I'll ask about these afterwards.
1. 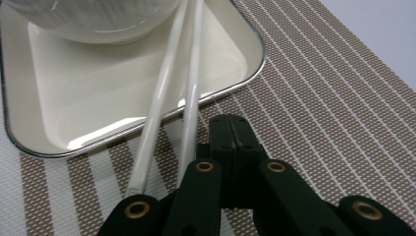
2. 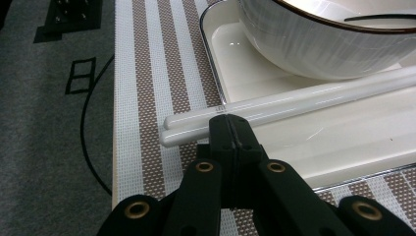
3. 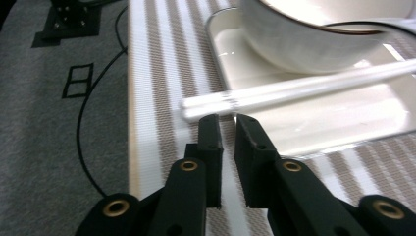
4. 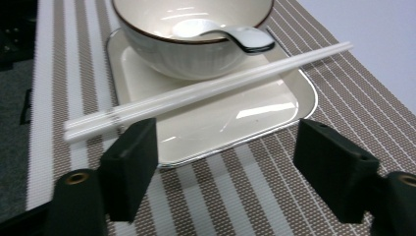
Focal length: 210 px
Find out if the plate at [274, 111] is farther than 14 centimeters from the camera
Yes

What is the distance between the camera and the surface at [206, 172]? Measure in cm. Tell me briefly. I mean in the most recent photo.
Looks like 15.1 centimeters.

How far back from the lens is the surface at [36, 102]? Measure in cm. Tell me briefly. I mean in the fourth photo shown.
Maybe 17.3 centimeters.

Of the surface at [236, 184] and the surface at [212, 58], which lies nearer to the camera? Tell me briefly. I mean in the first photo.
Going with the surface at [236, 184].

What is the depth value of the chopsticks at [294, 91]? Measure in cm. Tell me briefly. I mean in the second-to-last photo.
The chopsticks at [294, 91] sits about 14.8 centimeters away.

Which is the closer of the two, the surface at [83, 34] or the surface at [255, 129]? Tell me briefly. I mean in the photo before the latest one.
The surface at [255, 129].

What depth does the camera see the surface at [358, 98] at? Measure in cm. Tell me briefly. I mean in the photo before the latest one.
Around 17.4 centimeters.

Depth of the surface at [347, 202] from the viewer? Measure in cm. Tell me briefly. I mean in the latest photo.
It's roughly 7.0 centimeters from the lens.

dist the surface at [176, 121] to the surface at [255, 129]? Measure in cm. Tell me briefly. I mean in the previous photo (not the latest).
Roughly 7.9 centimeters.

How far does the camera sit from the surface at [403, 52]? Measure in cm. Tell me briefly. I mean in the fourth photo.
About 23.0 centimeters.

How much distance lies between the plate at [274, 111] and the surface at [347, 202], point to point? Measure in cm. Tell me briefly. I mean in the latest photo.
It comes to 11.3 centimeters.

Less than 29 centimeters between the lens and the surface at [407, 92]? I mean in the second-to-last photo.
Yes

